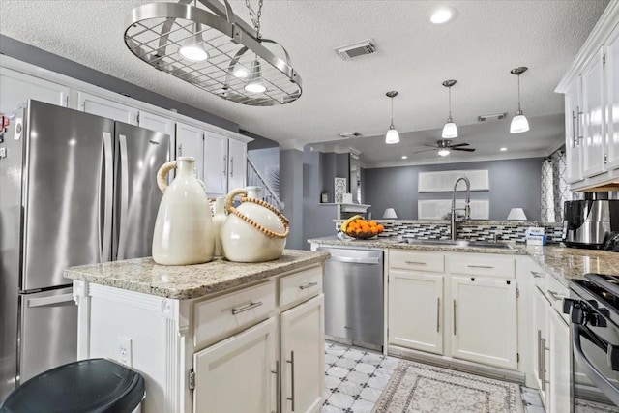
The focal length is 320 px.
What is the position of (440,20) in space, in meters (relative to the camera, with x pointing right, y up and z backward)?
(0.83, 1.17, -2.02)

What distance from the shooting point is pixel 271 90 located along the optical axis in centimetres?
157

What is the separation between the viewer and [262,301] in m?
1.23

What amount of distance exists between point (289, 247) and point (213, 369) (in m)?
4.46

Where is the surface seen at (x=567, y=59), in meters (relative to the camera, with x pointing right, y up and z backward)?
(2.00, 1.14, -2.49)

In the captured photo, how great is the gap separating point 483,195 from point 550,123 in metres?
3.17

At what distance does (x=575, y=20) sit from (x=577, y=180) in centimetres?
101

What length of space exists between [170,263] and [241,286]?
32 cm

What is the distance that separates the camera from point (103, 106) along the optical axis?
2.66m

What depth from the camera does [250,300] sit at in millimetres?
1161

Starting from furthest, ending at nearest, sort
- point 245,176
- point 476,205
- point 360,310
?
point 476,205 → point 245,176 → point 360,310

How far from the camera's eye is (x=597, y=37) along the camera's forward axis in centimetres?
170

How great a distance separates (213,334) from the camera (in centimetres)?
101

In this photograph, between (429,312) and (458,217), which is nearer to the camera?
(429,312)

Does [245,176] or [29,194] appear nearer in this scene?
[29,194]

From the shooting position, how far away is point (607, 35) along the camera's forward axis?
1626mm

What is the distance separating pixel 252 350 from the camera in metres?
1.18

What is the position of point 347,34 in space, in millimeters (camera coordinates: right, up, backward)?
(263, 1186, -2209)

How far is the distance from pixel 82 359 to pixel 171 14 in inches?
46.6

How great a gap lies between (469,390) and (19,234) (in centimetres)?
282

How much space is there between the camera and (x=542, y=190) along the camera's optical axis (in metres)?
7.12

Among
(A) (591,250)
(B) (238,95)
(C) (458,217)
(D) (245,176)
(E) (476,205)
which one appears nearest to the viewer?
(B) (238,95)
